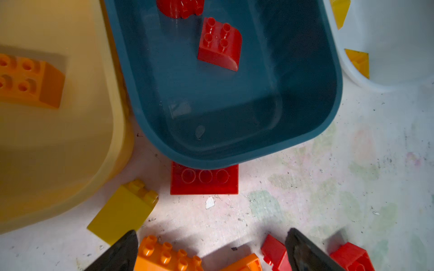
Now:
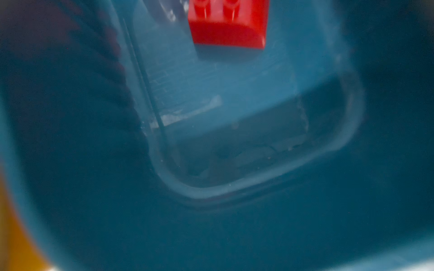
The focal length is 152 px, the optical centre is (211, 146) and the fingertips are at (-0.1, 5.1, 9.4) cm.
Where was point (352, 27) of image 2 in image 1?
[278, 70]
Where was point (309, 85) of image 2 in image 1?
[257, 96]
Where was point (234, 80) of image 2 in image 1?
[218, 86]
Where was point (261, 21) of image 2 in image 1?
[236, 56]
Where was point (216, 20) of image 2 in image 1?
[213, 50]
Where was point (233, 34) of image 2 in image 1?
[221, 60]
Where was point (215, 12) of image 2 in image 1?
[214, 46]
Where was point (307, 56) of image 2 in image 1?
[257, 80]
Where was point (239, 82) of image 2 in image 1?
[220, 88]
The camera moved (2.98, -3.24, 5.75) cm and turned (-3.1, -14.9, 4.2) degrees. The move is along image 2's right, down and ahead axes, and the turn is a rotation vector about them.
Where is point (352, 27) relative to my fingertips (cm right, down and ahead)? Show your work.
In image 1: (278, 70)
Lens distortion: small
Corrected for the turn = (278, 70) rotated by (3.1, 14.9, -4.2) degrees = (328, 38)
Parallax in x = 328 - 352 = -24 px
Pixels from centre = 328 - 211 = 117 px
Depth = (focal length * move right - pixels from centre * move ahead) / parallax = (152 * 2.98 - 117 * 5.75) / (-24) = (452.96 - 672.75) / (-24) = -219.79 / (-24) = 9.2 cm
Right of the camera ≈ 8.5 cm
Down from the camera ≈ -6.7 cm
Offset = (right, down, depth) - fingertips = (8.5, -6.7, 9.2) - (-0.1, 5.1, 9.4) = (8.6, -11.8, -0.2) cm
Would the fingertips close on that exact spot? no
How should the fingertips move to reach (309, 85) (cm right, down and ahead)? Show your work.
In image 1: (257, 96)
Lens distortion: small, but non-square pixels can throw off triangulation
Estimated depth ≈ 9.4 cm
Right of the camera ≈ 6.0 cm
Down from the camera ≈ -3.6 cm
Offset = (right, down, depth) - fingertips = (6.0, -3.6, 9.4) - (-0.1, 5.1, 9.4) = (6.1, -8.7, 0.0) cm
Would the fingertips close on that exact spot? no
